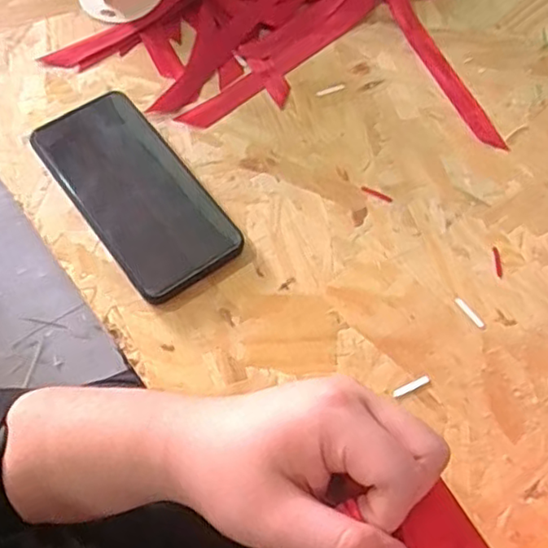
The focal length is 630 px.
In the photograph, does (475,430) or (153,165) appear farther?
(153,165)

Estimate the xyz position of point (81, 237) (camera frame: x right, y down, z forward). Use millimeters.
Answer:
(-131, -25, 430)

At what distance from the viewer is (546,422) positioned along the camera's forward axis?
375 millimetres

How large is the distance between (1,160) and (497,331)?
0.361m

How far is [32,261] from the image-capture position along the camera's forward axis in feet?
3.915

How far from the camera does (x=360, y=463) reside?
0.247 meters

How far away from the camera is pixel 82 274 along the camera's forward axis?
1.353 feet

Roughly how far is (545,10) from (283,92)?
24.3cm

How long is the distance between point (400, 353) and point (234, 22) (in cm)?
30.3

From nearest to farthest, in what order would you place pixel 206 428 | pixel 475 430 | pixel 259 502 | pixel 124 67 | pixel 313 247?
1. pixel 259 502
2. pixel 206 428
3. pixel 475 430
4. pixel 313 247
5. pixel 124 67

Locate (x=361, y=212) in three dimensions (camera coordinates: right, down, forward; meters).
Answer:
(0.062, -0.043, 0.443)

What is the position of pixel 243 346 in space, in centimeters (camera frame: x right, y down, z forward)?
(-1.9, 4.5, 39.2)

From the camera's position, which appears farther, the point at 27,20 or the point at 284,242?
the point at 27,20

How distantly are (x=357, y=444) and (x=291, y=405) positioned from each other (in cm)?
3.3

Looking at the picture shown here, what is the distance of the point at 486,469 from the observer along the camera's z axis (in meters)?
0.361

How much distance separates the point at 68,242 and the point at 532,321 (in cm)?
31.0

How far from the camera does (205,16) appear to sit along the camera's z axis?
52.4cm

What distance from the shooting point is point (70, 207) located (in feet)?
1.445

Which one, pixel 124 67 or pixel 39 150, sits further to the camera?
pixel 124 67

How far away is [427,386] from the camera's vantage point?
38.4 cm

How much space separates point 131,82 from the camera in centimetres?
49.3

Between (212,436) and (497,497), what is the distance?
0.183 metres

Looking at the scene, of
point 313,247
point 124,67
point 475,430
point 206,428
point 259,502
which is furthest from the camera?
point 124,67
